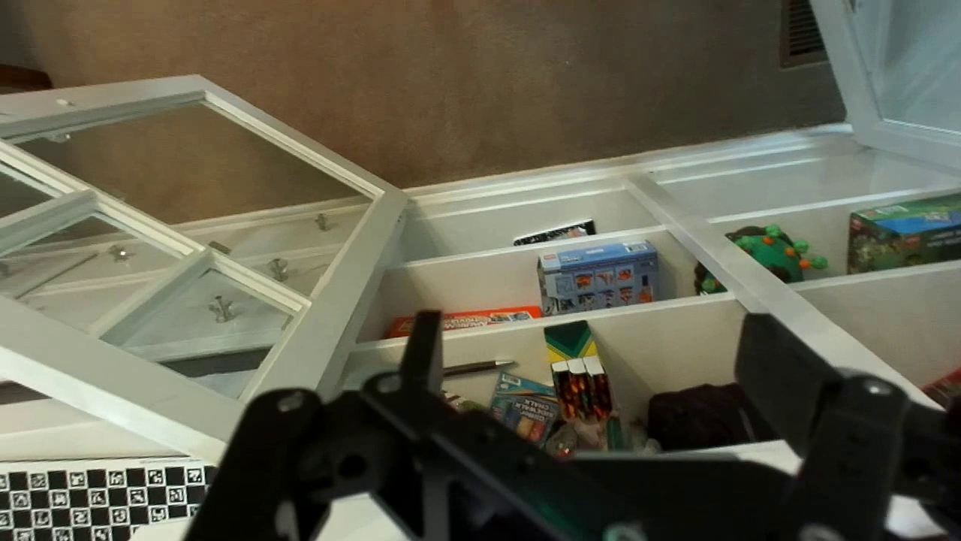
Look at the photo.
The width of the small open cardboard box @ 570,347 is 6.1 cm.
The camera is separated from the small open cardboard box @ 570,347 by 65.3 cm.
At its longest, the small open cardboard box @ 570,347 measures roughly 12.2 cm.
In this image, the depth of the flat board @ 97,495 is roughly 56.8 cm.
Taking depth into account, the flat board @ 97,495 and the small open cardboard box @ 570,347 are 52.8 cm apart.
